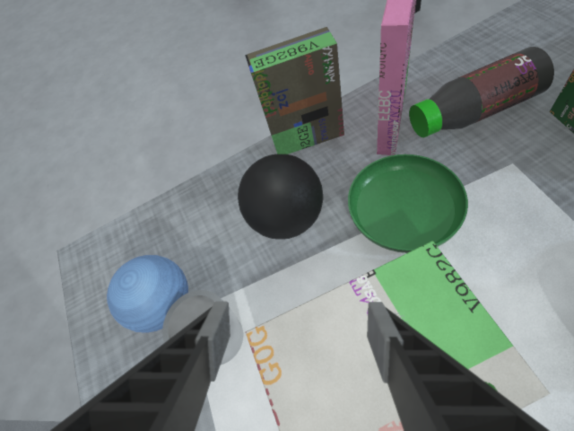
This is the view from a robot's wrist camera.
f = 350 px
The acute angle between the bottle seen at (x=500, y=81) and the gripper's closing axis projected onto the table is 22°.
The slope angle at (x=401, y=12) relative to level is 0°.
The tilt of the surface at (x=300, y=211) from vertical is 24°.
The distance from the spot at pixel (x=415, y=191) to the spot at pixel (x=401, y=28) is 126 mm.
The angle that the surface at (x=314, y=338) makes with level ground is 0°.
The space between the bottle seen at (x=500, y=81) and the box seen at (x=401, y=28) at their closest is 7 mm.
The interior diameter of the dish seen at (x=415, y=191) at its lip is 87 mm.
